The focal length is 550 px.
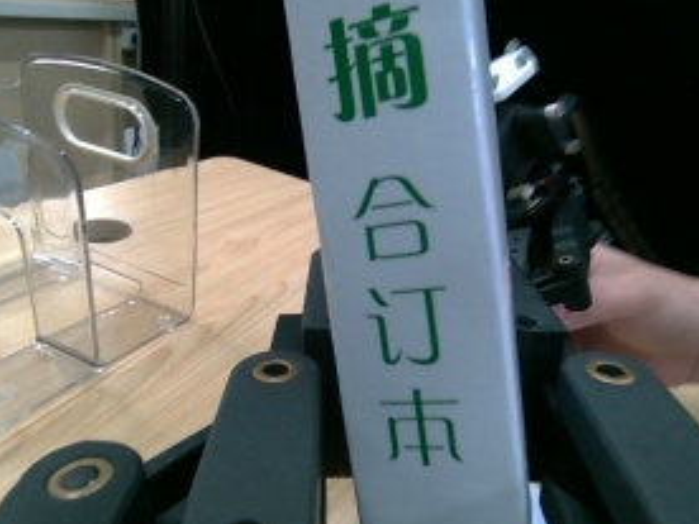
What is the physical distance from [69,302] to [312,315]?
31.1 cm

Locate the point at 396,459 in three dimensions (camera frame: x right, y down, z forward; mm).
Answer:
(6, 25, 69)

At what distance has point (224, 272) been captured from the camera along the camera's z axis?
427mm

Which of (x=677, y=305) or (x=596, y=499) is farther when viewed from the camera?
(x=677, y=305)

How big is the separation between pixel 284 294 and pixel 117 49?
1.53 metres

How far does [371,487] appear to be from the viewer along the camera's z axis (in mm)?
71

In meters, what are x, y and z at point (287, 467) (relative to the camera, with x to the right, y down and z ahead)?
(-0.007, 0.022, 0.058)

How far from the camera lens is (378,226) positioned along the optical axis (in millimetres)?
66

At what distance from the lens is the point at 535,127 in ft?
0.77

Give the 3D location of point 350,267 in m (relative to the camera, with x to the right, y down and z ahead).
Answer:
(0.000, 0.001, 0.068)

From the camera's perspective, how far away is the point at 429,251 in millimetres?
65

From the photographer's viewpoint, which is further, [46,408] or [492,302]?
[46,408]

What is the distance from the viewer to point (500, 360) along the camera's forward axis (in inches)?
2.56

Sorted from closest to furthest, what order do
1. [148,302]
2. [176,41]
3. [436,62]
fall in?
[436,62]
[148,302]
[176,41]

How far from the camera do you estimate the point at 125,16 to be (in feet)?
5.23

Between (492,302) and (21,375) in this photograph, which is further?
(21,375)

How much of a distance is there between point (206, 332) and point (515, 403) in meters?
0.31

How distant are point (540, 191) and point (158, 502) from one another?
220mm

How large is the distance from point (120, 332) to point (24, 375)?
6.0 centimetres

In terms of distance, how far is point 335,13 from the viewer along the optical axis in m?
0.06

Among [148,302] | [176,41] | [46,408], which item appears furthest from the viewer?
[176,41]

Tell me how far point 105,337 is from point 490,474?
313 mm

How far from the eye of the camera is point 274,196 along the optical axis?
59.1cm
